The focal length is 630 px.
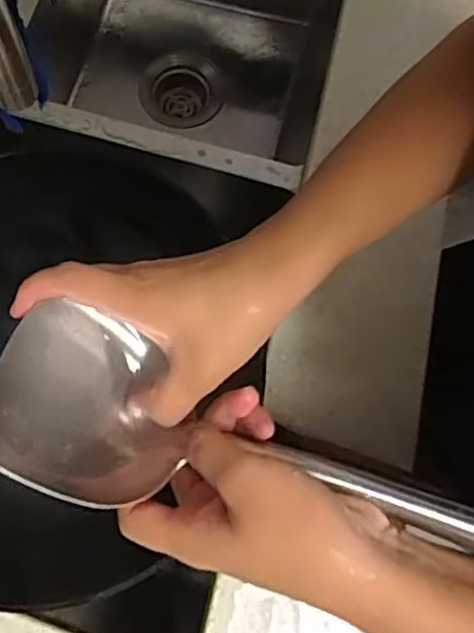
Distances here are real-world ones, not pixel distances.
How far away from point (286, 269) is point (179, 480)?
116 mm

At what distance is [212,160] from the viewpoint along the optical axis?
0.568 meters

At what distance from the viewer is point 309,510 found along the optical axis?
0.289m

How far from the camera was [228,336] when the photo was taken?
1.054 ft

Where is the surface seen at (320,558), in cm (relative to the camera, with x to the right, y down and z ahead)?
(3.0, 9.2, 29.0)

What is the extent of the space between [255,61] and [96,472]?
0.647 m

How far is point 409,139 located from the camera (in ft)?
1.142

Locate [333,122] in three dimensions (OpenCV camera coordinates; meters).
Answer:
(0.087, -0.178, 0.570)

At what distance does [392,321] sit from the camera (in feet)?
1.800

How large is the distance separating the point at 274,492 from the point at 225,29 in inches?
26.99

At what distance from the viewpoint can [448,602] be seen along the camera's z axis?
291 mm

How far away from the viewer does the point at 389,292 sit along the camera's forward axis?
551 mm

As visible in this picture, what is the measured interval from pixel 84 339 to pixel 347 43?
16.42 inches

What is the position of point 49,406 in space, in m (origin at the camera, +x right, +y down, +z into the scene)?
(-0.094, 0.043, 0.322)

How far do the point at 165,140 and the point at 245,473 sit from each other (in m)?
0.357

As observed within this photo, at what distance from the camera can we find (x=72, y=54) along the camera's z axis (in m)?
0.816

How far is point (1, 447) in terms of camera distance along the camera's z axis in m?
0.297
